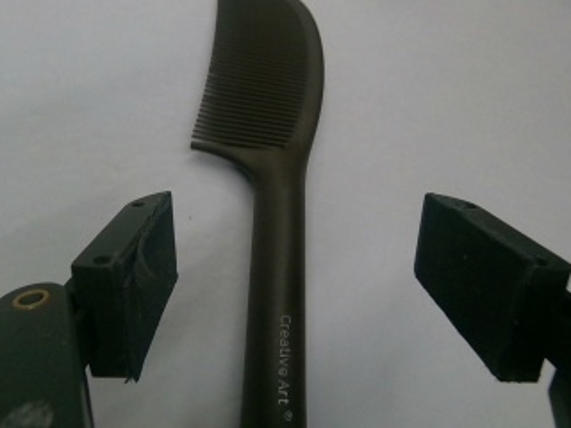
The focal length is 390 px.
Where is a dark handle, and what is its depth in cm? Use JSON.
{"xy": [273, 409], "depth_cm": 11.1}
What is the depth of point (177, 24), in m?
0.177
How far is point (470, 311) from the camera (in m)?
0.082
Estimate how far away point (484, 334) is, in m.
0.077
